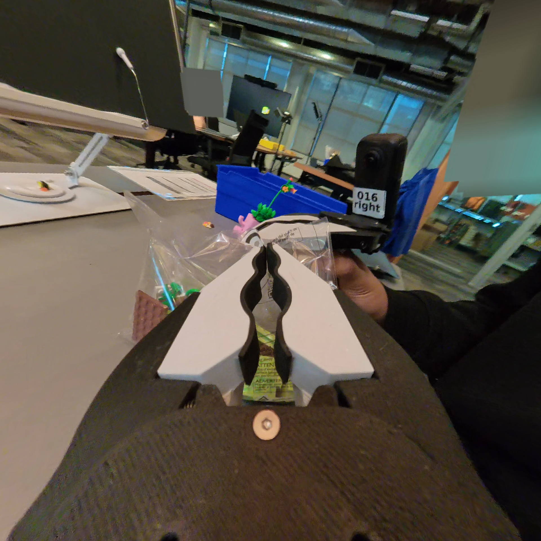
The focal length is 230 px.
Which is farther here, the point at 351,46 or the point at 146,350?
the point at 351,46

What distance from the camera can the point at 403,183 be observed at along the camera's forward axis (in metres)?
2.009

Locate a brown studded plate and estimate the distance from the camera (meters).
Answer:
[146, 316], 0.169 meters

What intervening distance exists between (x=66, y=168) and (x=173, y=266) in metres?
0.511

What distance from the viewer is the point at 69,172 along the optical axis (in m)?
0.395

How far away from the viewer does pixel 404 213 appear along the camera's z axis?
188.6 centimetres

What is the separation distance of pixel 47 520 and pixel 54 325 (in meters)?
0.203

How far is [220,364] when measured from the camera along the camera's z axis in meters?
0.067

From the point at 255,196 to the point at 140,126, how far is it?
0.221 m

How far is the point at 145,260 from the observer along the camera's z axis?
11.67 inches

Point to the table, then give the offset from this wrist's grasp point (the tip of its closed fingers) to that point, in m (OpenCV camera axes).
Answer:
(58, 278), offset (-0.214, 0.023, 0.077)

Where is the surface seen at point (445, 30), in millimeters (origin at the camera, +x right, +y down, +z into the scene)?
(2383, -3265, 3089)

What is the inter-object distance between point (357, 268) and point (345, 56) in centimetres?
658.5

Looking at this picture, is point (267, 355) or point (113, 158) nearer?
point (267, 355)

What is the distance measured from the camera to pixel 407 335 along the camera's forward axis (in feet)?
0.985

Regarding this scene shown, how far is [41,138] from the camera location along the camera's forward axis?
2636 mm

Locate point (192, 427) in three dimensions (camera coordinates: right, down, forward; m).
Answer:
(-0.017, 0.034, 0.050)

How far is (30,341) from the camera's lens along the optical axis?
17.2cm

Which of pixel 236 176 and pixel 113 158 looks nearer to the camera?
pixel 236 176
